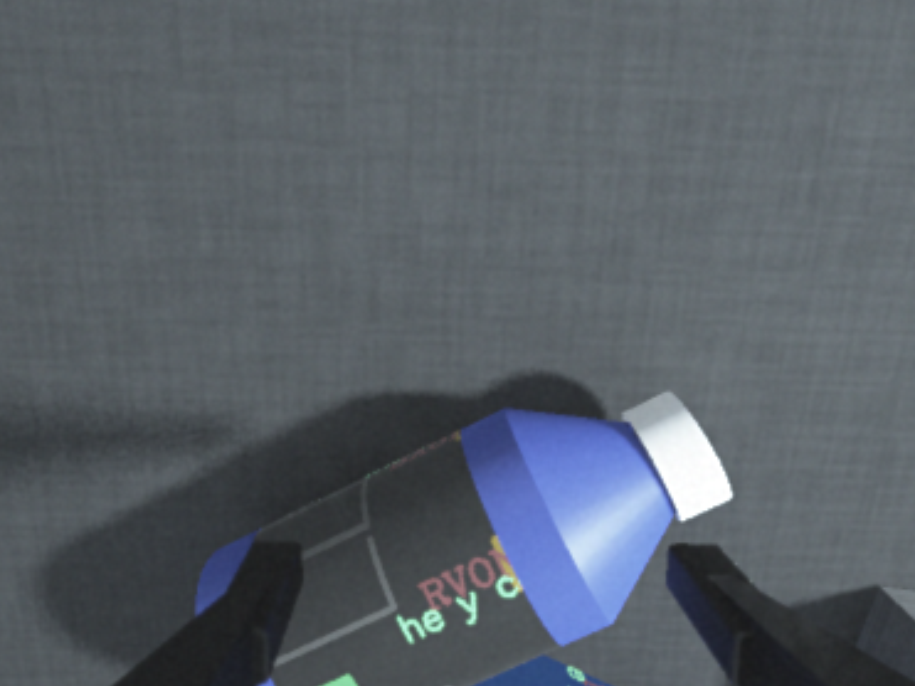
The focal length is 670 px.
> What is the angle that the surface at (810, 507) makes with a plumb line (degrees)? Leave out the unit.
90
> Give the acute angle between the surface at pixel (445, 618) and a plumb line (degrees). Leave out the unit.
79
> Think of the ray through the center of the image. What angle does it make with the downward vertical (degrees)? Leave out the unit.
17
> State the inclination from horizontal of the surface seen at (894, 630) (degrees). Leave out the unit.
90
